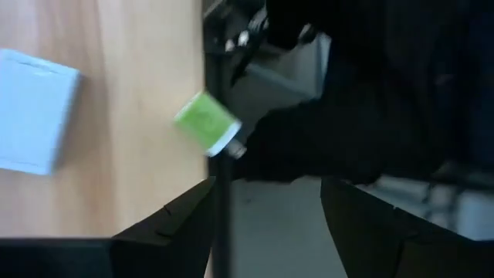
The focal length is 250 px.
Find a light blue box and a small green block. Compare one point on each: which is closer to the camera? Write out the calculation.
Light blue box: at (31, 110), depth ≈ 12.9 cm
Small green block: at (204, 122), depth ≈ 15.7 cm
Depths: 12.9 < 15.7
Closer: light blue box
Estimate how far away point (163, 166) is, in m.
0.17
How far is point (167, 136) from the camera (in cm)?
17.3
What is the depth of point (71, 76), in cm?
13.4
